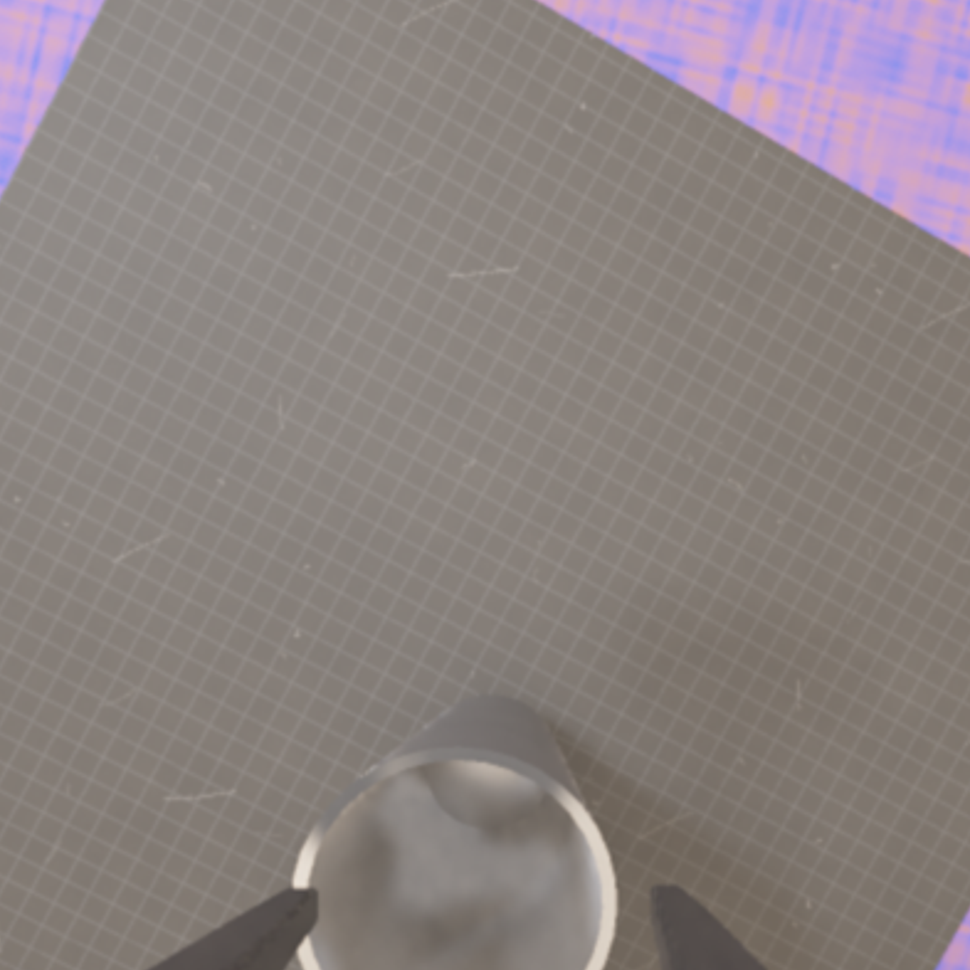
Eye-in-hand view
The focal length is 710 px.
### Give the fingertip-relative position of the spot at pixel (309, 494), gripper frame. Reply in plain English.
It needs 75mm left, 97mm up and 101mm forward.

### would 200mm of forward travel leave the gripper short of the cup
No

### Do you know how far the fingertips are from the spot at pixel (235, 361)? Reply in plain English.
I estimate 200mm.

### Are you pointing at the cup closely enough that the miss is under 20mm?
No

